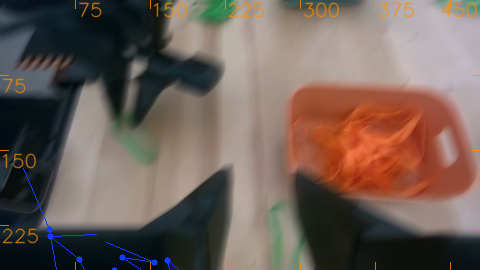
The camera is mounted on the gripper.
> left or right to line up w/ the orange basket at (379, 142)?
right
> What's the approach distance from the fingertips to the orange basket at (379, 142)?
around 4.6 inches
